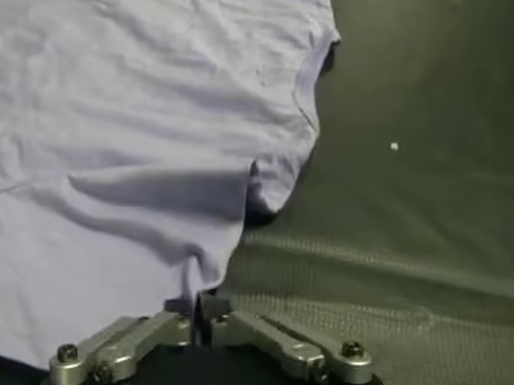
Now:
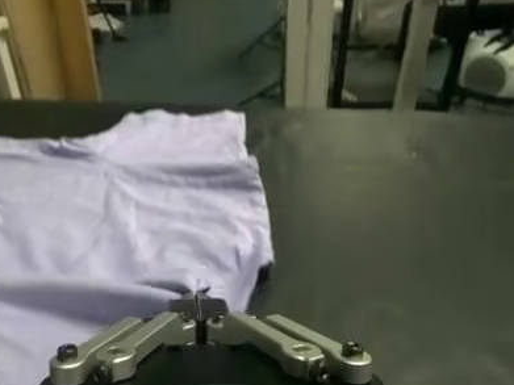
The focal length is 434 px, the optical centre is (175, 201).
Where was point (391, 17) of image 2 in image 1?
out of view
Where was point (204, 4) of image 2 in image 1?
out of view
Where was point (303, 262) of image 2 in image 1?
[363, 48]
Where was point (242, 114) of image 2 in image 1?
out of view
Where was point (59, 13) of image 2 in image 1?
out of view
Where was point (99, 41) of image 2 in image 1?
out of view
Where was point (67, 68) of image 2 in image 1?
out of view
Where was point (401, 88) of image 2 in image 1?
out of view
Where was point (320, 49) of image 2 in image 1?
out of view
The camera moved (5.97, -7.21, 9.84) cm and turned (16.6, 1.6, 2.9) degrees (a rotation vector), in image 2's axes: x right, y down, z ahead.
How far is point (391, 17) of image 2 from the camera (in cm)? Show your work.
In image 1: out of view, so can't triangulate
Estimated depth: about 313.4 cm
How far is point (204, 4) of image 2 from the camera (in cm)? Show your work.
In image 1: out of view, so can't triangulate
Estimated depth: about 491.0 cm
